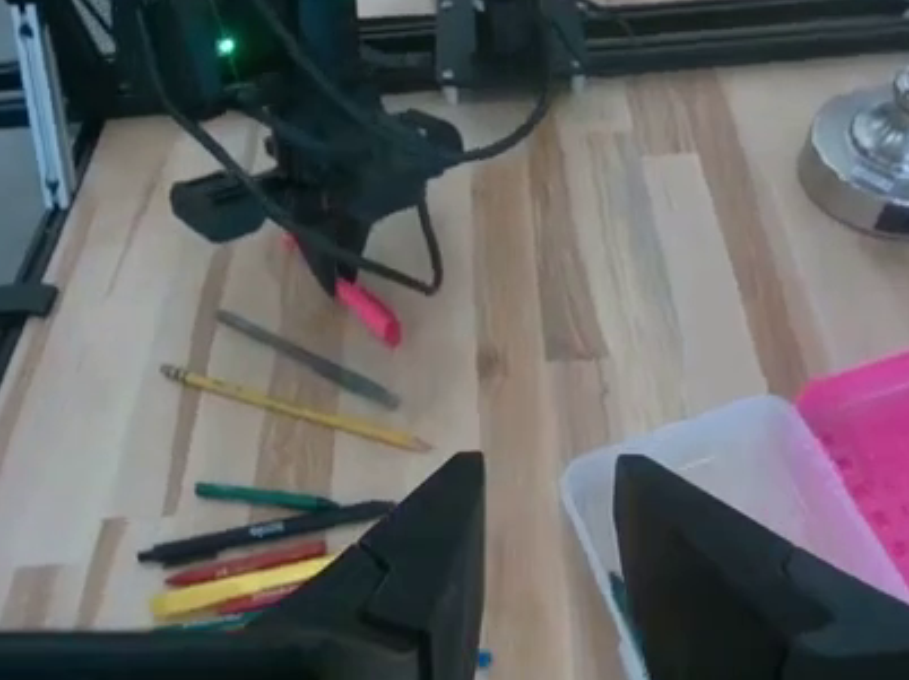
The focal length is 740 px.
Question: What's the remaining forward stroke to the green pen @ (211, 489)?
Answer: 27.6 cm

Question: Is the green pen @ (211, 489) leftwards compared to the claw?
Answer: yes

